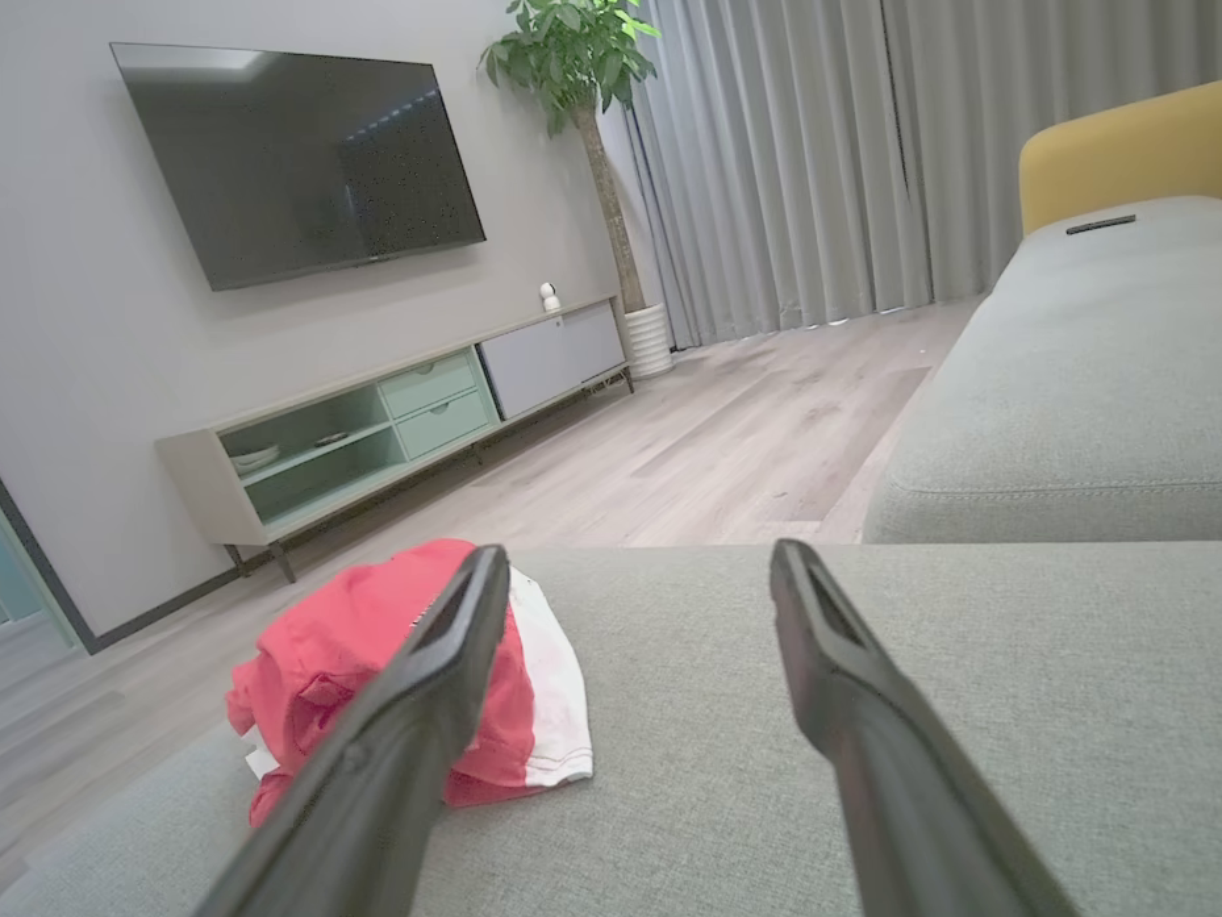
In the camera's frame, with x right, y down, z forward, what is the (x, y, z) position of the TV in inches?
[-44.9, -49.9, 88.3]
